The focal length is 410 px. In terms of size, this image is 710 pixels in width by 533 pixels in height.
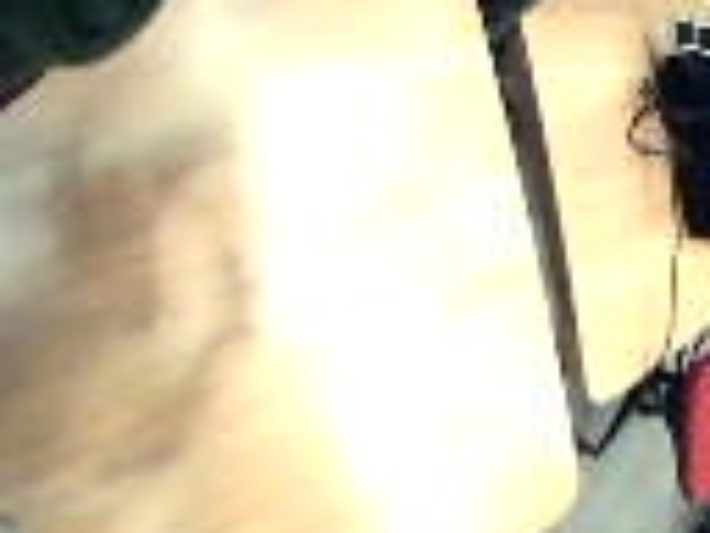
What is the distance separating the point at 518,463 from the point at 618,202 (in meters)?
0.23

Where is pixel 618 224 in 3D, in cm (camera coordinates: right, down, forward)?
(22.2, -3.4, 30.4)

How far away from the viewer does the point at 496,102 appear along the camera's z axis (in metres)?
0.22

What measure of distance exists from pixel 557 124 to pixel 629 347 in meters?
0.22

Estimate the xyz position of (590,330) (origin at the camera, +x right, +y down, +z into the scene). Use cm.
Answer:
(19.4, 5.7, 30.9)

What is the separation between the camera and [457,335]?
227mm

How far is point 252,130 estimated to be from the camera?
0.624ft

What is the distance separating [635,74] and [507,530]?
39.7 cm

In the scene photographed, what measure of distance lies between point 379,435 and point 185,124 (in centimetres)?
18.2

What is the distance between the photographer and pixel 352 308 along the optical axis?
8.30 inches

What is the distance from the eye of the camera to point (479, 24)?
0.680 ft

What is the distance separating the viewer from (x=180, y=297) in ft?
0.63

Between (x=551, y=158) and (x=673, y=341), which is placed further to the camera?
(x=673, y=341)

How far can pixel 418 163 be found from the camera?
0.688 feet

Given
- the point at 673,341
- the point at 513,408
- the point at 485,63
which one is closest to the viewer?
the point at 485,63

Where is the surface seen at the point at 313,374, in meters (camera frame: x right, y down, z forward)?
(-0.022, 0.053, 0.210)

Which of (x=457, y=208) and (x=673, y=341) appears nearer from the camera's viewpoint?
(x=457, y=208)

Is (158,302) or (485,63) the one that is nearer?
(158,302)

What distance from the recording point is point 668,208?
0.32 meters

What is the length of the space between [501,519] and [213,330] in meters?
0.22

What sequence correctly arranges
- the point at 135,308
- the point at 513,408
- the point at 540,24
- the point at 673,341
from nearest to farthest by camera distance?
1. the point at 135,308
2. the point at 513,408
3. the point at 540,24
4. the point at 673,341

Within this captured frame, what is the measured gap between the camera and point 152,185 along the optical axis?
0.601 feet

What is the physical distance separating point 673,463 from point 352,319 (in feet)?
6.34
